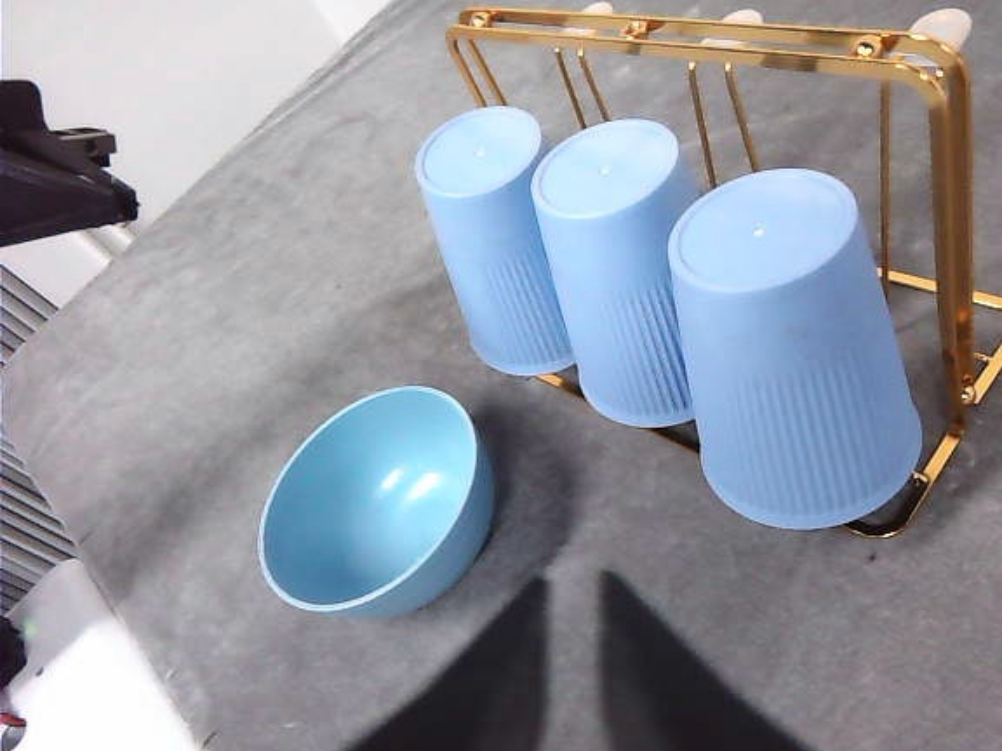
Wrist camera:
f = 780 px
Operator: narrower than 3 inches, the bowl? Answer yes or no.
Robot: No
